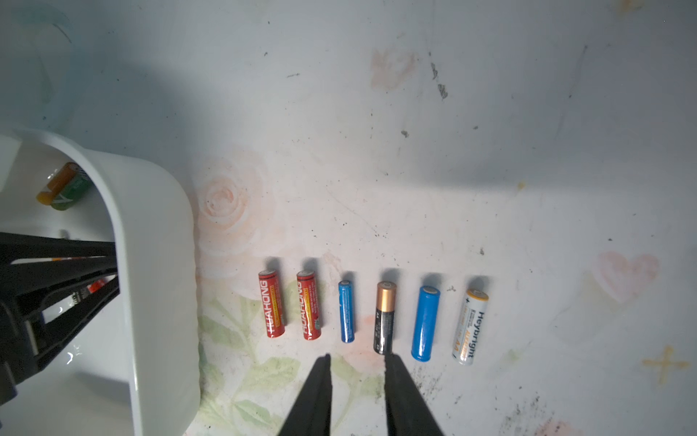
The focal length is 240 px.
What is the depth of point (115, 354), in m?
0.227
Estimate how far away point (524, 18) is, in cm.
14.3
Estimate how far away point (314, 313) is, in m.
0.182
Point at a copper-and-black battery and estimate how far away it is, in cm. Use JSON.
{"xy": [386, 286], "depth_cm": 17.1}
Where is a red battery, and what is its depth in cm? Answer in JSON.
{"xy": [274, 320], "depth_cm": 18.6}
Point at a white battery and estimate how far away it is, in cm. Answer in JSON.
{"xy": [475, 302], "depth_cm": 16.2}
